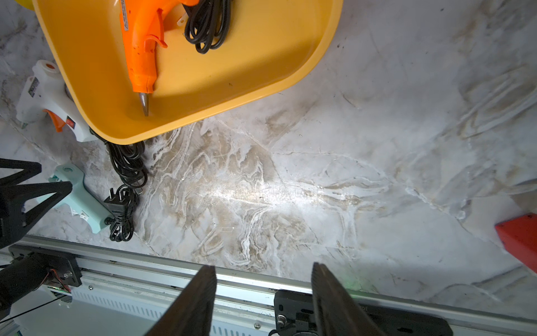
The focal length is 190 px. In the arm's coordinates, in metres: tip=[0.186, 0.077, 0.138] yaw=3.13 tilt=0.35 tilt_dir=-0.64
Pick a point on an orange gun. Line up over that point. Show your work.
Orange gun: at (142, 14)
Going straight down, the gripper lands at: (297, 185)
Gap right in the picture ≈ -0.143 m
Gap up in the picture ≈ 0.153 m
Picture right, in the arm's axes = (cos(yaw), sin(yaw)) = (cos(3.13), sin(3.13)) = (-1.000, 0.012)
Picture up, in the arm's axes = (-sin(yaw), cos(yaw)) = (-0.012, -1.000)
Move = gap right * picture right + gap up * picture up = -0.143 * (-1.000, 0.012) + 0.153 * (-0.012, -1.000) = (0.141, -0.155) m
Target = tip + move = (0.186, 0.077) + (0.141, -0.155) = (0.327, -0.078) m
Distance to move = sqrt(0.141^2 + (-0.155)^2) = 0.210 m
Lined up before moving (within 0.02 m)? 0.210 >= 0.02, so no
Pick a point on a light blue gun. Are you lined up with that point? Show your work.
Light blue gun: at (86, 207)
Going straight down, the gripper lands at: (297, 185)
Gap right in the picture ≈ -0.321 m
Gap up in the picture ≈ -0.062 m
Picture right, in the arm's axes = (cos(yaw), sin(yaw)) = (cos(3.13), sin(3.13)) = (-1.000, 0.012)
Picture up, in the arm's axes = (-sin(yaw), cos(yaw)) = (-0.012, -1.000)
Move = gap right * picture right + gap up * picture up = -0.321 * (-1.000, 0.012) + (-0.062) * (-0.012, -1.000) = (0.322, 0.058) m
Target = tip + move = (0.186, 0.077) + (0.322, 0.058) = (0.508, 0.135) m
Distance to move = sqrt(0.322^2 + 0.058^2) = 0.327 m
Lined up (within 0.02 m)? 0.327 >= 0.02, so no
